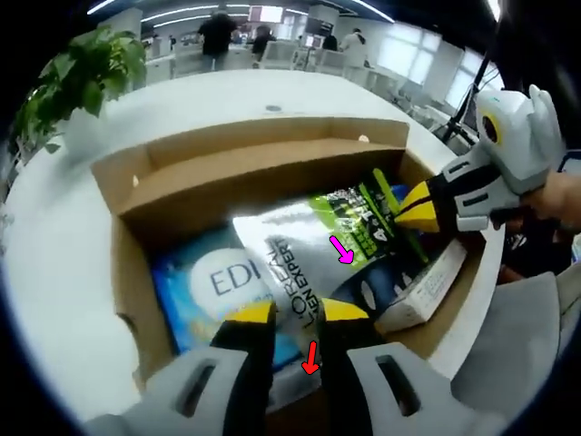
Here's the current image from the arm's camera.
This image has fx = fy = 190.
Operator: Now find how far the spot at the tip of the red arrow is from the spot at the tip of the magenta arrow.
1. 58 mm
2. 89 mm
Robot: 2
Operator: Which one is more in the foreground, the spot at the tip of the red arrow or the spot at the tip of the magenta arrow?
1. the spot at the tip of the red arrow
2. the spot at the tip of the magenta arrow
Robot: 1
